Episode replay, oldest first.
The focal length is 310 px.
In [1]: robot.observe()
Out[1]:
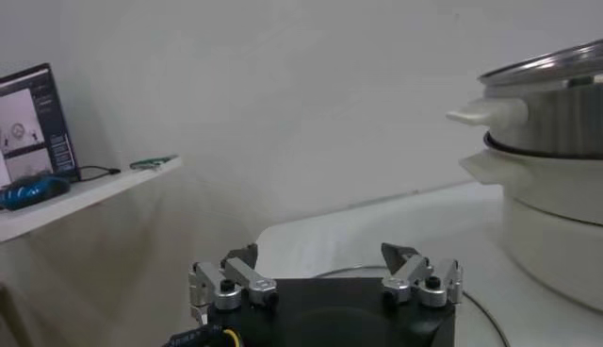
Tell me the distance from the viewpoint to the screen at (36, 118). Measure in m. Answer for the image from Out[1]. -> approx. 0.654 meters
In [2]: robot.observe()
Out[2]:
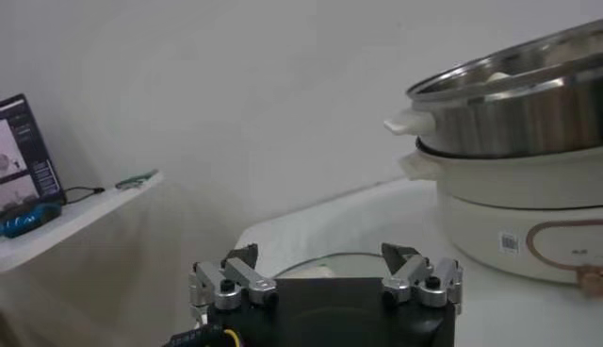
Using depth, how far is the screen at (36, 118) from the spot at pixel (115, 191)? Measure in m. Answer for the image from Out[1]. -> approx. 0.399 meters
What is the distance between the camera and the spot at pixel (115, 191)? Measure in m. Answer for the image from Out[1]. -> approx. 0.439 meters
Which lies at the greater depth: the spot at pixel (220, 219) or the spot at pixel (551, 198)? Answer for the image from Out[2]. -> the spot at pixel (220, 219)
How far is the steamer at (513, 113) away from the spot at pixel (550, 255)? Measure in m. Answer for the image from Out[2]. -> approx. 0.143 meters
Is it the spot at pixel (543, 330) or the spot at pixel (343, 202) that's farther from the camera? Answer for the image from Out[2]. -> the spot at pixel (343, 202)
